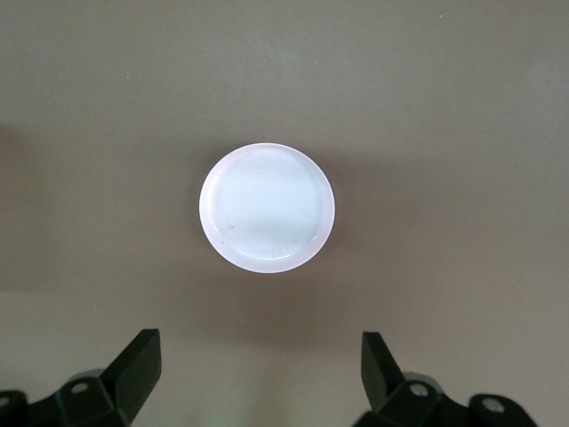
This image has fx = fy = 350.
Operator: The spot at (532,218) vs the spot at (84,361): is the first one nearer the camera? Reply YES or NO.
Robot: YES.
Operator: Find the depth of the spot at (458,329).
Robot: About 540 mm.
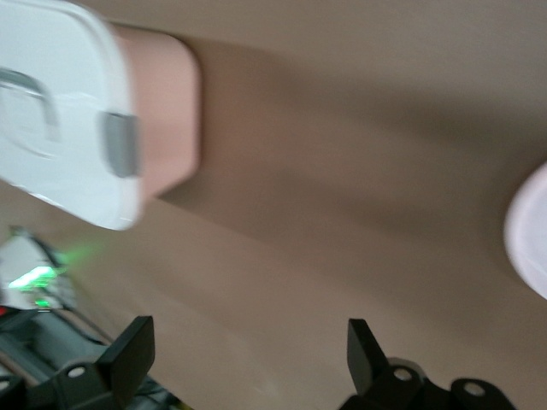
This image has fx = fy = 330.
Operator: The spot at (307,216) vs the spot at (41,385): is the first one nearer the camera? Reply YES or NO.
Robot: NO.
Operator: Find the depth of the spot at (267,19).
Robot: About 371 mm.
